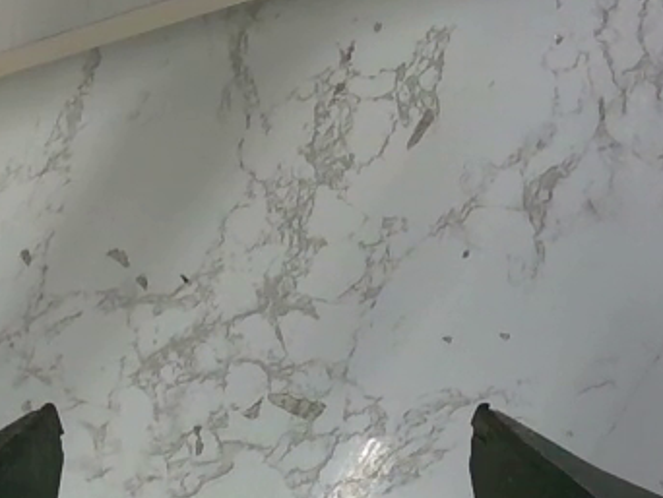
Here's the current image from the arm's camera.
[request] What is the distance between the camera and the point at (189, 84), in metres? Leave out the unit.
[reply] 0.407
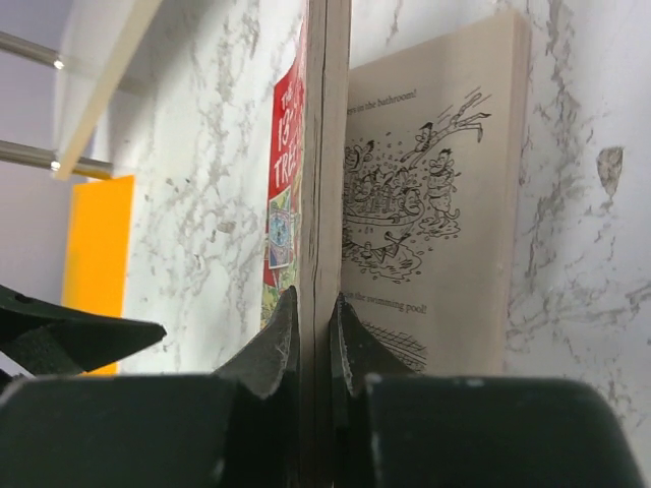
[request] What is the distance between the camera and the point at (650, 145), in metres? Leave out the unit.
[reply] 0.118
